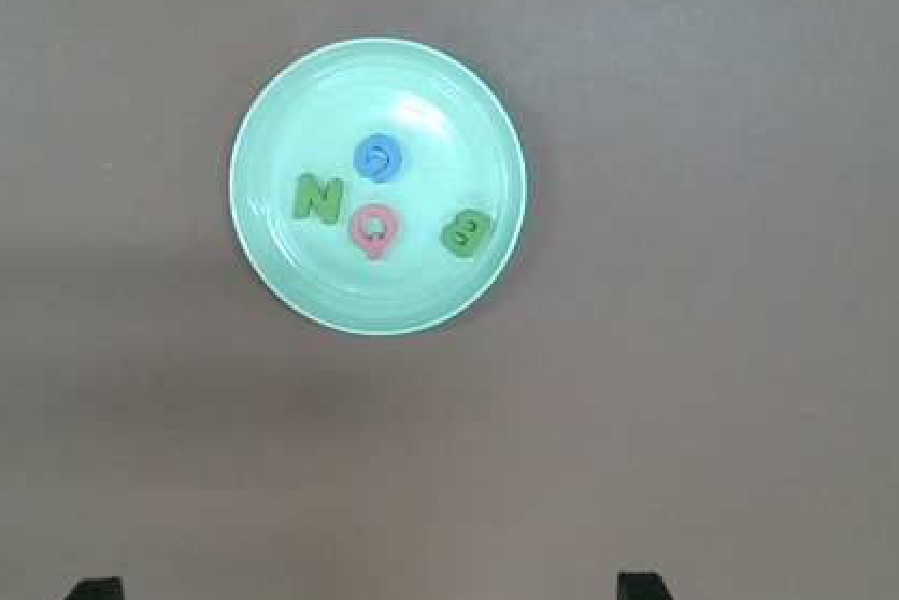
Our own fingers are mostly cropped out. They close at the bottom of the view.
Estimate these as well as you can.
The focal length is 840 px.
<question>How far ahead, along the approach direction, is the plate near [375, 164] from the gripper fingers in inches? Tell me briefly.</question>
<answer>Close to 16.7 inches.</answer>
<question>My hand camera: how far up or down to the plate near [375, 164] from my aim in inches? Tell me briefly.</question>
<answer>Target offset 3.8 inches up.</answer>
